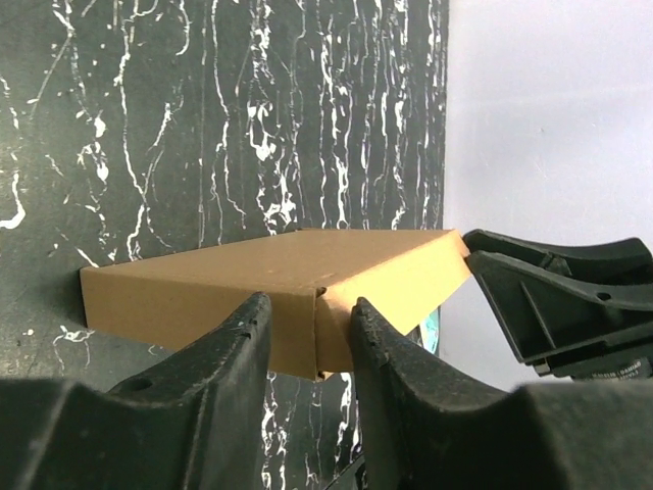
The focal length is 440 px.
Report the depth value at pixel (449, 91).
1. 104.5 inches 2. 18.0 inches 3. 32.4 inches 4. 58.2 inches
3

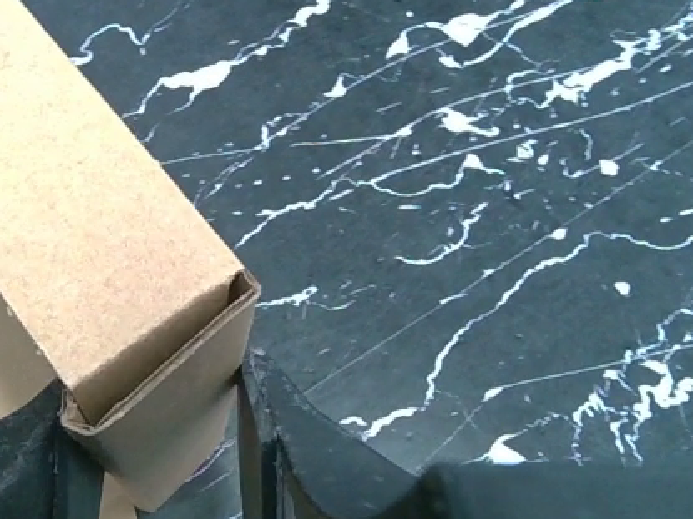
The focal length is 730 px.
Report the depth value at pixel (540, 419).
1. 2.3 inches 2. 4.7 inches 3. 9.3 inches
3

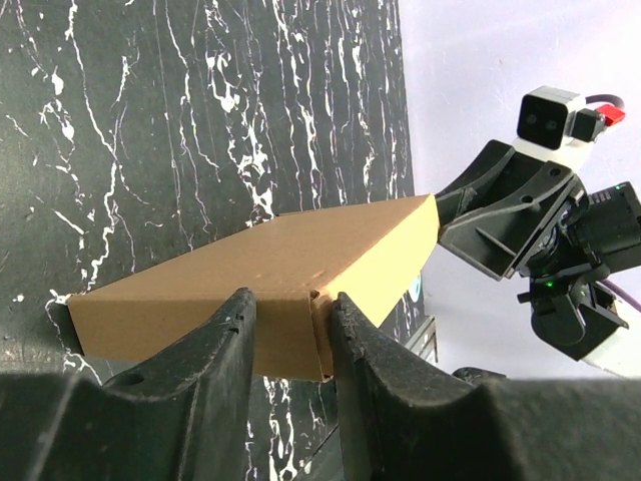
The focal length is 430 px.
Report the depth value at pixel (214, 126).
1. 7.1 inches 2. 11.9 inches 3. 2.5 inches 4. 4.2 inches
2

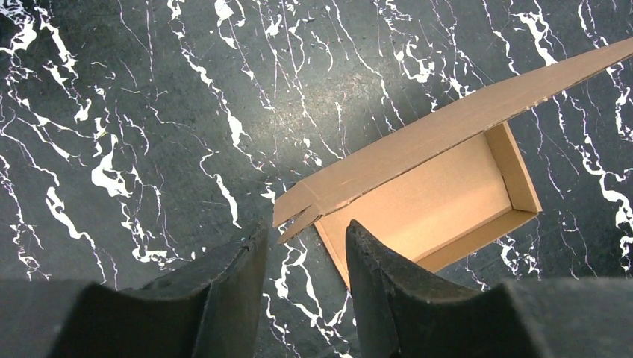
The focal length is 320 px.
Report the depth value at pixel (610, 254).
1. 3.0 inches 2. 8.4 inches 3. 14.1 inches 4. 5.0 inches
3

